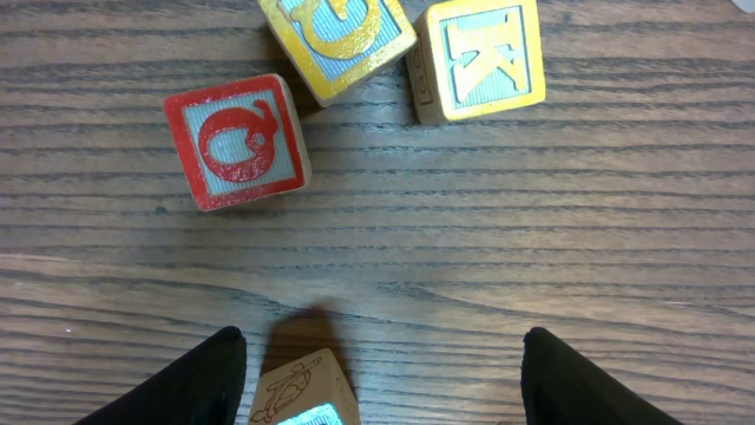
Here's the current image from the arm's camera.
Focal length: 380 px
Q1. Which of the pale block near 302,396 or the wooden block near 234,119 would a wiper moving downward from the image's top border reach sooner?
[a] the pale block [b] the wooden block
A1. b

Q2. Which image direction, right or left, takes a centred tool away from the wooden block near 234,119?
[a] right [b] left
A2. a

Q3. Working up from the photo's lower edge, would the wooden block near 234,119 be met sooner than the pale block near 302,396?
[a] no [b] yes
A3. a

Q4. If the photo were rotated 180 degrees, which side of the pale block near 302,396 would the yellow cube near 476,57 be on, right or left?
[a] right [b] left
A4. b

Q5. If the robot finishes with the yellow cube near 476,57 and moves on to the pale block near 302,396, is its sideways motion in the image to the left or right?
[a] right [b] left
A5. b

